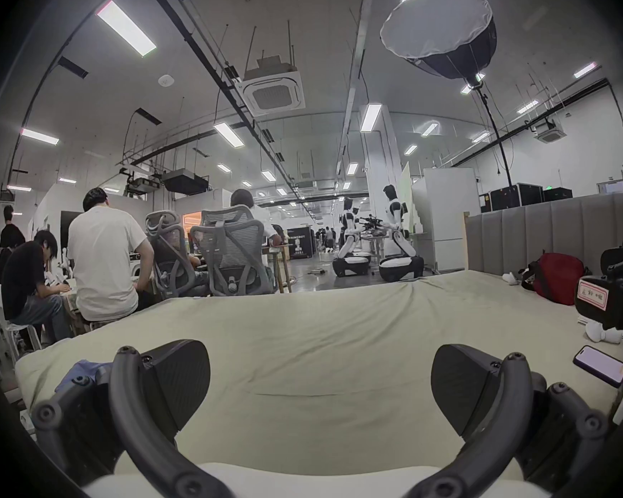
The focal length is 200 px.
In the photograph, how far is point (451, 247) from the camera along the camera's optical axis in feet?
9.142

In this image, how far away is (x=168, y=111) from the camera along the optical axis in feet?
13.396

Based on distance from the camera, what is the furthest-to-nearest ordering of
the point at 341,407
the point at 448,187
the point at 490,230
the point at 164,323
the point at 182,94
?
the point at 182,94
the point at 448,187
the point at 490,230
the point at 164,323
the point at 341,407

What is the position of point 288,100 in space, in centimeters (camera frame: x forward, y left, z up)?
(292.7, 43.3, 257.5)

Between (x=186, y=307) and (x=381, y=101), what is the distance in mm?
7081

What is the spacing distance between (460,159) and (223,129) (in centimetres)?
856.2

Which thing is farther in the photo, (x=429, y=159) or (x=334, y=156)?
(x=334, y=156)

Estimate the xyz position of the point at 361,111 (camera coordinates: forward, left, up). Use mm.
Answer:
(5385, -1543, 4377)

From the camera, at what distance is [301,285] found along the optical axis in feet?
11.698

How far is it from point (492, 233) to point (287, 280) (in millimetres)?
2335

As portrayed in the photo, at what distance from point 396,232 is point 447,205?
3.286 feet

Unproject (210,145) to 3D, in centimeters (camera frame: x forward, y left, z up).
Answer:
(625.1, 372.6, 373.7)

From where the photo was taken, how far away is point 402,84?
4090 mm

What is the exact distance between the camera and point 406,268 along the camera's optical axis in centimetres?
281.0

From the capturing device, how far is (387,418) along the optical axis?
226mm

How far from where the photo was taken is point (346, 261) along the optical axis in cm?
381.5

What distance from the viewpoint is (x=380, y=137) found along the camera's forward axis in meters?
5.665

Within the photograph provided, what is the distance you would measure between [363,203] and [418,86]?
15.376 ft

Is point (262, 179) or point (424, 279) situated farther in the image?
point (262, 179)

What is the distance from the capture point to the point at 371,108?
11.283 ft

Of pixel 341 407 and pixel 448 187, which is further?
pixel 448 187

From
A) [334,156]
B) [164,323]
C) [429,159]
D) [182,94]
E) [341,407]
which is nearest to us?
[341,407]

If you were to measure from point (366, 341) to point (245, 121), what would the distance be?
4826 millimetres
